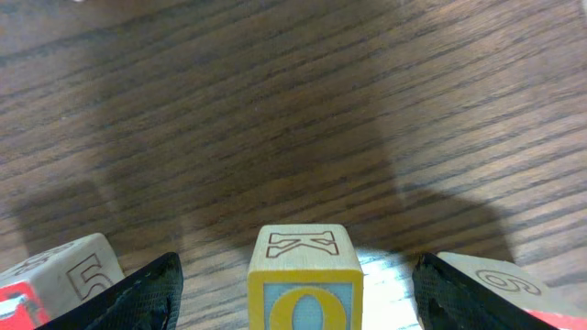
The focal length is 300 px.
Operator: whats the distance gripper tips -> the yellow-faced cube
Robot: 24 millimetres
